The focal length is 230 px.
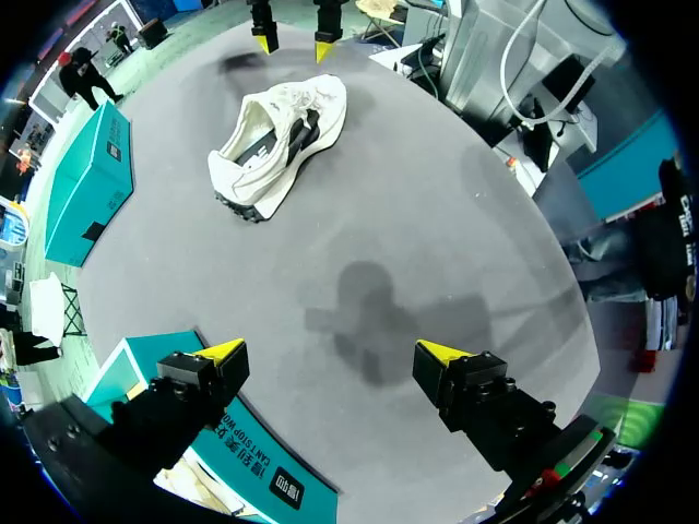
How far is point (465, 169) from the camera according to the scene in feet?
1.08

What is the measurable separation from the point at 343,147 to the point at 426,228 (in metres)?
0.18

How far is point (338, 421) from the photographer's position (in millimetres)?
266

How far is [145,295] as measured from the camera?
11.79 inches

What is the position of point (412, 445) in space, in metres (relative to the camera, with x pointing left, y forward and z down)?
(-0.106, 0.255, 0.279)

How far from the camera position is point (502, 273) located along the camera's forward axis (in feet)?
0.98

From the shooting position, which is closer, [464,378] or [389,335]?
[464,378]

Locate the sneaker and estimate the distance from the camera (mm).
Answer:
[279,143], 252 mm

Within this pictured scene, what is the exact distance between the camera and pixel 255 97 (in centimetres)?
23.0

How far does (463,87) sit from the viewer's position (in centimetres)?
49.3

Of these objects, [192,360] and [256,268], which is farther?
[256,268]

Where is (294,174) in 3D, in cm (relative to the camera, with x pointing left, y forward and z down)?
(7.0, 31.8, -12.8)

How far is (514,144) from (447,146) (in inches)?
21.62

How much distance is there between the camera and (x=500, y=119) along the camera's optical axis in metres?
0.54

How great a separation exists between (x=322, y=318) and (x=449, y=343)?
0.589ft

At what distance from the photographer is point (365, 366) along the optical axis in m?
0.28

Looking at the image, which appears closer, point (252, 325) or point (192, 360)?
point (192, 360)

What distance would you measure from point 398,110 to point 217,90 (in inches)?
16.88
